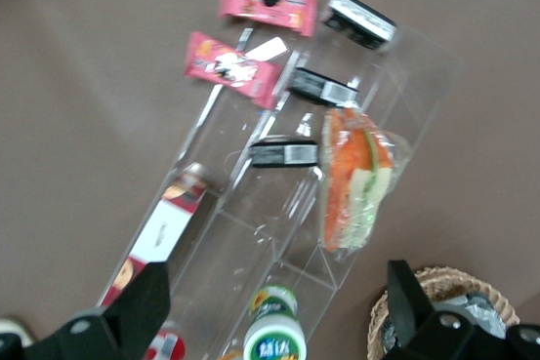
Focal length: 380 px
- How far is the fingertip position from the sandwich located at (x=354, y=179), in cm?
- 16.6 centimetres.
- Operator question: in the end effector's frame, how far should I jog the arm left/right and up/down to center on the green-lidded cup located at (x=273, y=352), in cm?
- Left: 1.8 centimetres and down: 15.8 centimetres.
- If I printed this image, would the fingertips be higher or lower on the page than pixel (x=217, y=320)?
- Higher.
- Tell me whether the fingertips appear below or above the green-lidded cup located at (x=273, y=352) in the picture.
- Above.
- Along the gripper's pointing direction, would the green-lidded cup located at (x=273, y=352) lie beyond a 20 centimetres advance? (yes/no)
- No.
